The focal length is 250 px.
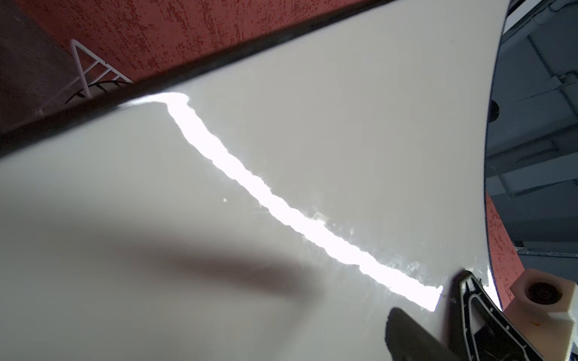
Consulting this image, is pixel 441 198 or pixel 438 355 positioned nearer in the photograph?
pixel 438 355

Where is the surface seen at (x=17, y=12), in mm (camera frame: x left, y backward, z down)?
(377, -312, -218)

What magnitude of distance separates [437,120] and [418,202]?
0.038m

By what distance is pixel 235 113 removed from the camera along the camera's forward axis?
0.065 metres

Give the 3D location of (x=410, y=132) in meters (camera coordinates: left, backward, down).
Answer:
(-0.052, -0.117, -0.019)

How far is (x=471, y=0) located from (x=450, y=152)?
0.064 m

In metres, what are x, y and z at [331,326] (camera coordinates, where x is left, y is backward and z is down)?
(-0.018, -0.118, 0.062)

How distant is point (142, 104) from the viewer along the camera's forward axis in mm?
51

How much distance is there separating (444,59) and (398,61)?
1.34 inches

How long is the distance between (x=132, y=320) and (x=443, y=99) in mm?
149

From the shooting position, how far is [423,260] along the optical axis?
0.503 ft

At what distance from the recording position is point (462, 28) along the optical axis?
121mm

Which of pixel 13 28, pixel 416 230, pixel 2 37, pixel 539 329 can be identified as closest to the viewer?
pixel 416 230

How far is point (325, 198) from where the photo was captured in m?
0.099

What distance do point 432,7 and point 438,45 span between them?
0.015 m

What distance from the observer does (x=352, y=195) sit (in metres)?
0.107

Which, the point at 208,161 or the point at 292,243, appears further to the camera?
the point at 292,243

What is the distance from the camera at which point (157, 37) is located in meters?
0.488

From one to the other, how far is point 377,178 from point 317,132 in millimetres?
40

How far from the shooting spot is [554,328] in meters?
0.221

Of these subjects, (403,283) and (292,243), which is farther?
(403,283)

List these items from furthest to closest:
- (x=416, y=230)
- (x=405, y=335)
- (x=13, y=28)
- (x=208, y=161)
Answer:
1. (x=13, y=28)
2. (x=416, y=230)
3. (x=405, y=335)
4. (x=208, y=161)

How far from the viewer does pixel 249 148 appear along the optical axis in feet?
0.232
